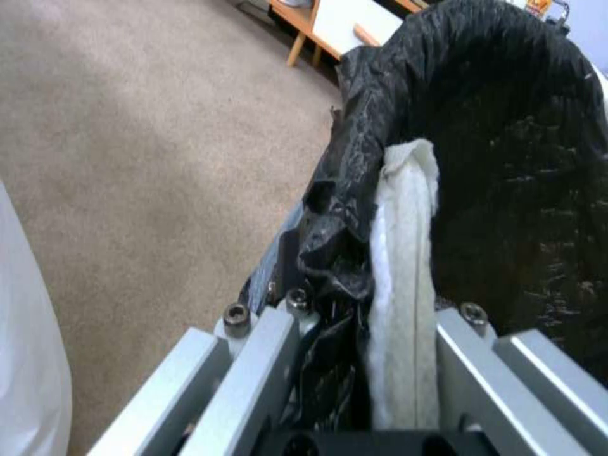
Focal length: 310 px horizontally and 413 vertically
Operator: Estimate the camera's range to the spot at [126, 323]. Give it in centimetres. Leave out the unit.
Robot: 48.6
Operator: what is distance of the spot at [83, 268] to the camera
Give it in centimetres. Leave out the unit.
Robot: 51.0
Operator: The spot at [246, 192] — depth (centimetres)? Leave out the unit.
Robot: 77.4
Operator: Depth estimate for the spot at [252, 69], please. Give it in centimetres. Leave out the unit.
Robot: 122.0
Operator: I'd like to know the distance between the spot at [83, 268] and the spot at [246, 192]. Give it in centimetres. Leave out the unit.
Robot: 36.5
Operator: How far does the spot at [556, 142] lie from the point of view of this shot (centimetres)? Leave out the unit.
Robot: 16.9
